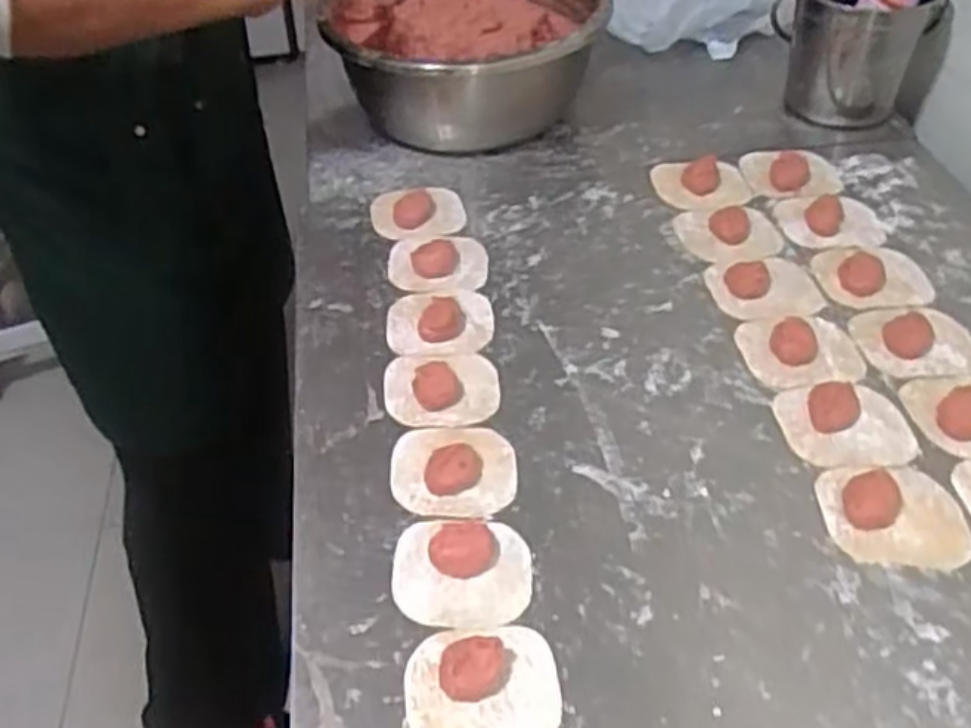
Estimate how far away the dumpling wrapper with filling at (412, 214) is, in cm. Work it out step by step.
Edges: (370, 218), (464, 208)
Real size ≈ 8.8 cm
Size in pixels = √((464 - 370)² + (218 - 208)²) = 95 px
Focal length ≈ 940 px
Distance = focal length × real size / size in pixels = 940 × 8.8 / 95 = 87.1 cm
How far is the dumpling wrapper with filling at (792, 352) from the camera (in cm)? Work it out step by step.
Edges: (743, 360), (855, 346)
Real size ≈ 8.5 cm
Size in pixels = √((855 - 743)² + (360 - 346)²) = 113 px
Distance = focal length × real size / size in pixels = 940 × 8.5 / 113 = 70.7 cm
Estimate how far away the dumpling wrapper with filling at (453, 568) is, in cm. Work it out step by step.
Edges: (390, 574), (533, 574)
Real size ≈ 8.7 cm
Size in pixels = 533 - 390 = 143 px
Distance = focal length × real size / size in pixels = 940 × 8.7 / 143 = 57.2 cm
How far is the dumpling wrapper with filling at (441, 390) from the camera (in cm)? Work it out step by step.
Edges: (383, 394), (500, 388)
Real size ≈ 8.7 cm
Size in pixels = √((500 - 383)² + (394 - 388)²) = 117 px
Distance = focal length × real size / size in pixels = 940 × 8.7 / 117 = 69.9 cm
